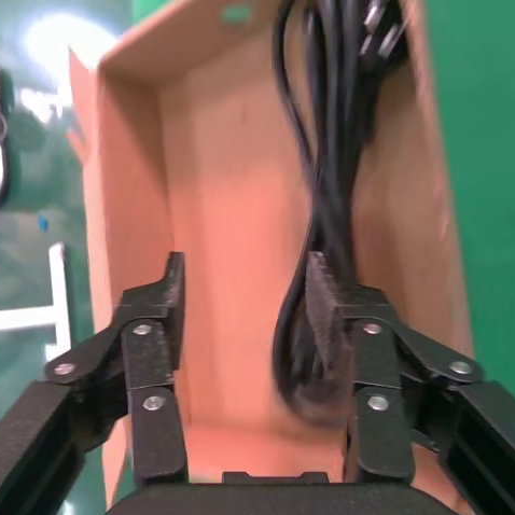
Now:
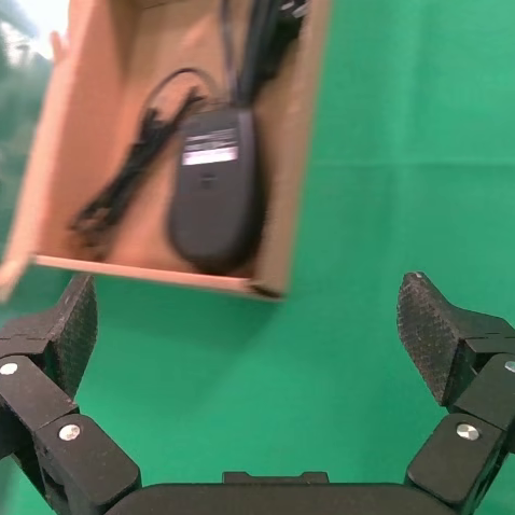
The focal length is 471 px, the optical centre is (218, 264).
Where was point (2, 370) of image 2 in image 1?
on the gripper
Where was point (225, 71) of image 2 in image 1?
[295, 149]
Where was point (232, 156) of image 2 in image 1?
hidden
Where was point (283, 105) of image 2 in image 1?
[398, 180]
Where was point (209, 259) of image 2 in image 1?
hidden
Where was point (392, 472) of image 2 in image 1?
out of view
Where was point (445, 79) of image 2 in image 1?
out of view
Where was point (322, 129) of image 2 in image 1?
[474, 207]
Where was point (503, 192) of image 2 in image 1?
out of view
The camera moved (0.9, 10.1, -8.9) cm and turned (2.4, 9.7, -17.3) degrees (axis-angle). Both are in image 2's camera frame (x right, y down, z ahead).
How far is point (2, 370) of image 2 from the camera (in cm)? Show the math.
Match in image 1: it moves with the camera, so can't triangulate
Depth by eye ≈ 10.5 cm
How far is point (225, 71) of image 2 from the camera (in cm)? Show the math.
Match in image 1: (295, 149)
Lens distortion: small
With the camera's turn undone = (295, 149) rotated by (-2.4, -9.7, 17.3) degrees = (242, 187)
Disparity in y = 187 − 71 = 116 px
Pixels from centre = 187 − 264 = -77 px
Depth = (focal length × move down − pixels from centre × move ahead) ÷ disparity = (471 × 10.1 − (-77) × (-8.9)) ÷ 116 = (4757.1 − 685.3) ÷ 116 = 4071.8 ÷ 116 = 35.1 cm
